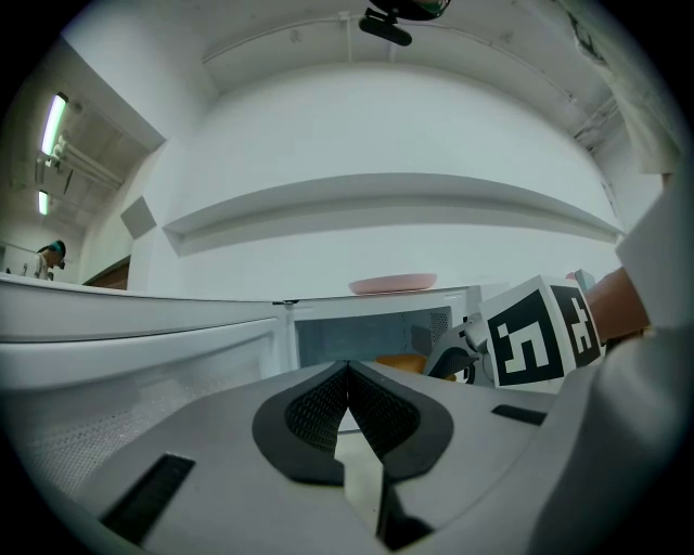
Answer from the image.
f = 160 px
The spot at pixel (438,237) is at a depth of 69.8 cm.
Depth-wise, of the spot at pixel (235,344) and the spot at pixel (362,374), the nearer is the spot at pixel (362,374).
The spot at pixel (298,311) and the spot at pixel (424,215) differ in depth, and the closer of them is the spot at pixel (298,311).
